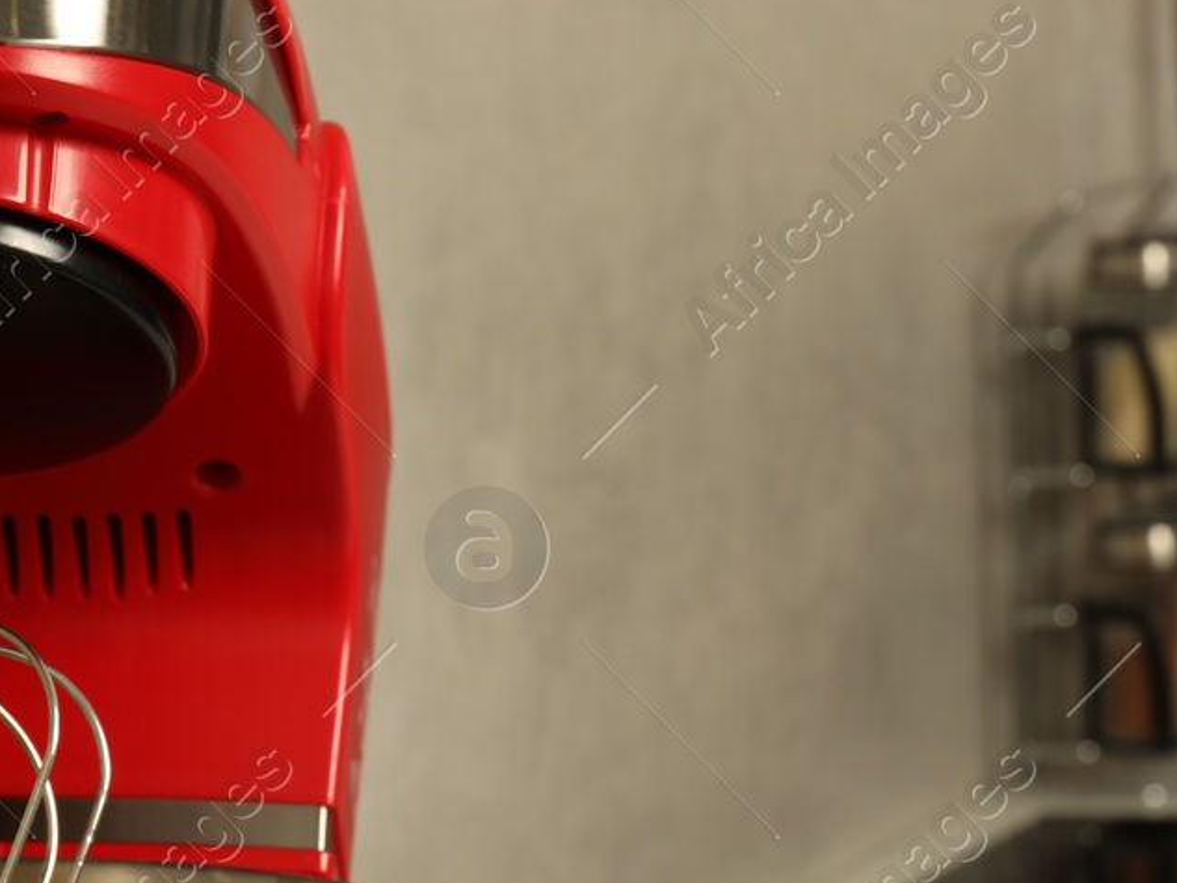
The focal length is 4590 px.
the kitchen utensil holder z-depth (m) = 2.37
